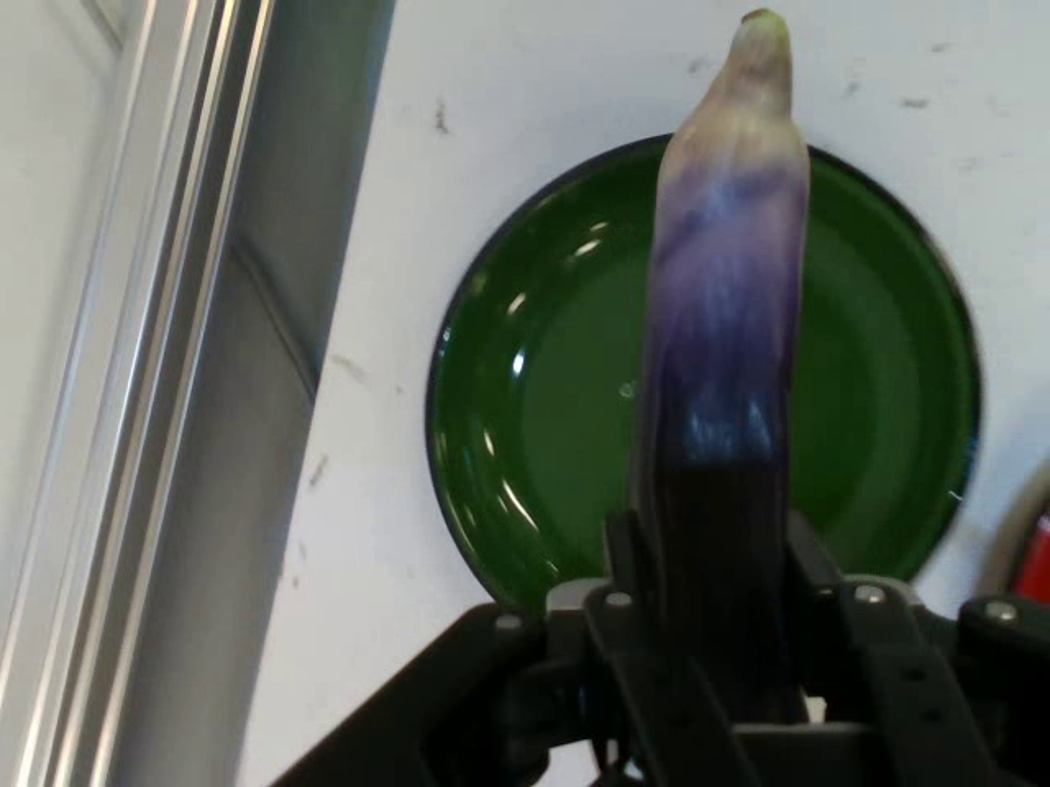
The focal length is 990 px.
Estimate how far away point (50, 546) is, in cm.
55.9
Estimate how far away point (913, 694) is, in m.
0.10
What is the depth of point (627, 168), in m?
0.41
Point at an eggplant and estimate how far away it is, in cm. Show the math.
Pixel: (721, 328)
Edges: (643, 364), (792, 366)
Span in pixels = √((792 - 643)² + (366 - 364)²) = 149 px
True span ≈ 2.4 cm
Distance = focal length × true span / span in pixels = 990 × 2.4 / 149 = 15.9 cm
